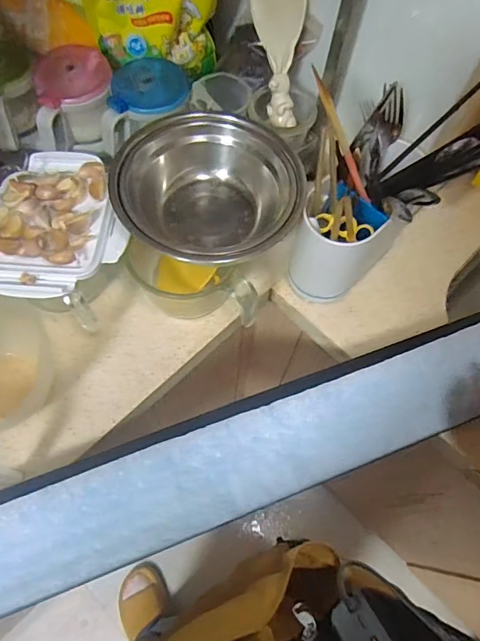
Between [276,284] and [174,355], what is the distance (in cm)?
15.8

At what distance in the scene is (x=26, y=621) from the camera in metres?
1.104

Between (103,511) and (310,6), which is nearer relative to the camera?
(103,511)

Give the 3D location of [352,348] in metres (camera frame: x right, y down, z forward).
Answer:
(0.136, 0.034, 0.557)

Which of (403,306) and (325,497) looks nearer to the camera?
(403,306)

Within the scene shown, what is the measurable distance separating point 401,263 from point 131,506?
43.1cm

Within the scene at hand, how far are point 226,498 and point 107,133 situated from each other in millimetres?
416

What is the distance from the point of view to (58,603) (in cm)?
113.6

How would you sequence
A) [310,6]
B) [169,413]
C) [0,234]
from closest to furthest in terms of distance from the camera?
[0,234] → [310,6] → [169,413]

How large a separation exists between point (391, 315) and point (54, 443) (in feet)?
1.353

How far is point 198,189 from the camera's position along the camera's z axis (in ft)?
1.698

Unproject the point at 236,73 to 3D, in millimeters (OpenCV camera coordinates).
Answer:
(-4, -298, 556)

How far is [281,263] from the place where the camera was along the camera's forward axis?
1.923ft

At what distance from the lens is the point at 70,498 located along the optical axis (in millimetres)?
453

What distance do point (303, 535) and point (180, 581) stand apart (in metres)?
0.337

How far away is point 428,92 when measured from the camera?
0.473m

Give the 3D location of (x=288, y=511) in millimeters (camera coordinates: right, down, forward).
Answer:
(133, 519, 1253)

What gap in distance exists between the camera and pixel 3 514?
44.8 cm

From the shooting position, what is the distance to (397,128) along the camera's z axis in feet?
1.554

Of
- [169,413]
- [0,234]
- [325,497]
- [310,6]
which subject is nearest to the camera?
[0,234]

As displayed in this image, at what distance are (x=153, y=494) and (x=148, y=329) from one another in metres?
0.186

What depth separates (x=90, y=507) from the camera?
455 mm

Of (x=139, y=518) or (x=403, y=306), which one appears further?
(x=403, y=306)
